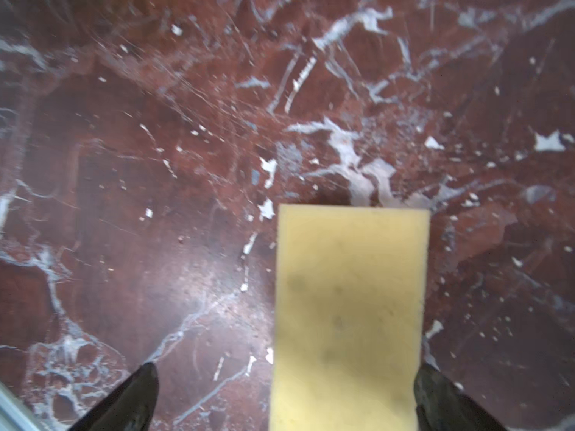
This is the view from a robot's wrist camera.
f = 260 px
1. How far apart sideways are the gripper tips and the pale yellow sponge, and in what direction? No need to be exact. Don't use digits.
Right: three centimetres
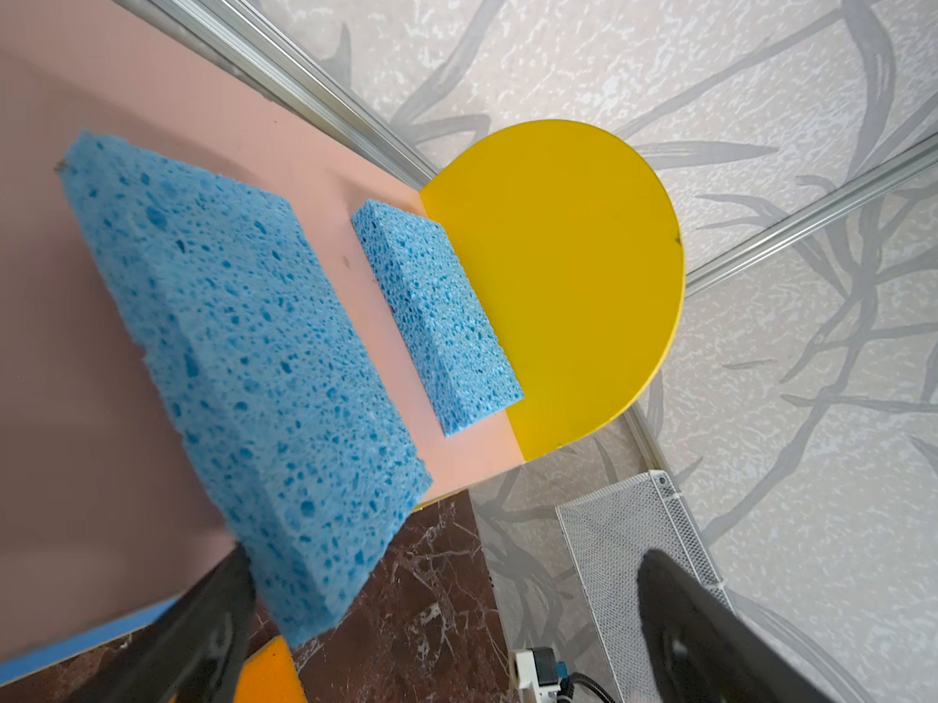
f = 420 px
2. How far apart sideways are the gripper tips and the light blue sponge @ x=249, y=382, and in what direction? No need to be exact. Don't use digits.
Left: four centimetres
